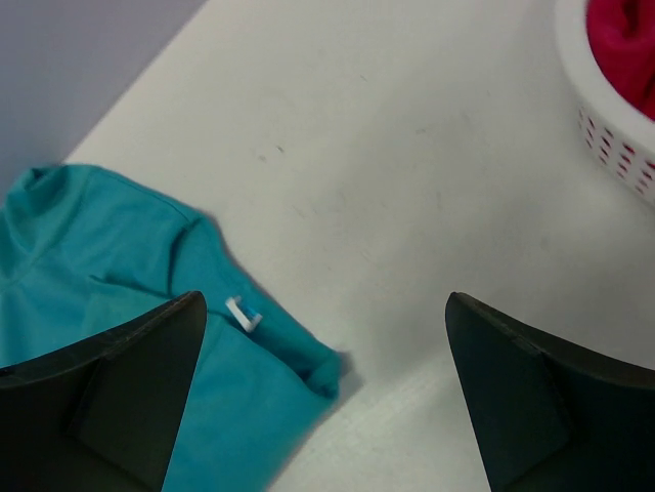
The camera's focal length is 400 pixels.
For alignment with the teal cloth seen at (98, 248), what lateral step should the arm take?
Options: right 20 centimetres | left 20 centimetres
left 20 centimetres

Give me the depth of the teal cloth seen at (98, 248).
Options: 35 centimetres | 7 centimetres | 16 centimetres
35 centimetres

